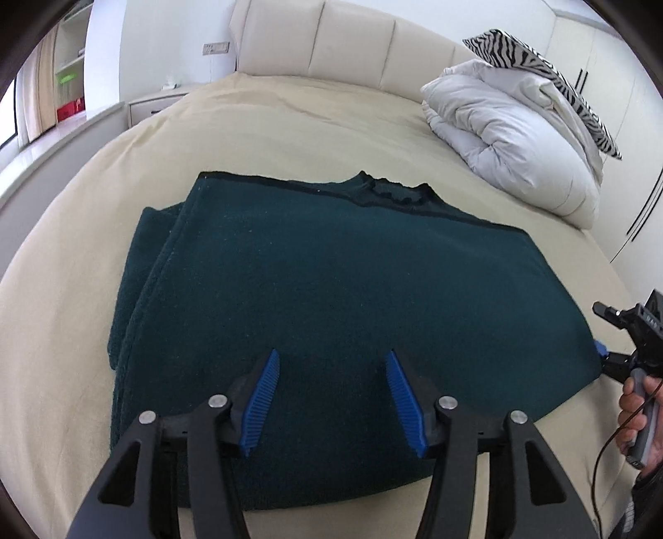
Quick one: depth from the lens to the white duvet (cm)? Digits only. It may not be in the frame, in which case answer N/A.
37.1
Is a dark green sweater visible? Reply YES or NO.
YES.
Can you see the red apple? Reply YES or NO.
NO.
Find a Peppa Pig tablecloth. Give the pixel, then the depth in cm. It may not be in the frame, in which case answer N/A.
N/A
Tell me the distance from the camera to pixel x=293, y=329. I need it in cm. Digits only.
13.0
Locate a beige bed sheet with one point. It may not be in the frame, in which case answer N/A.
x=289, y=124
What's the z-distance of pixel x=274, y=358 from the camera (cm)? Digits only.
10.7
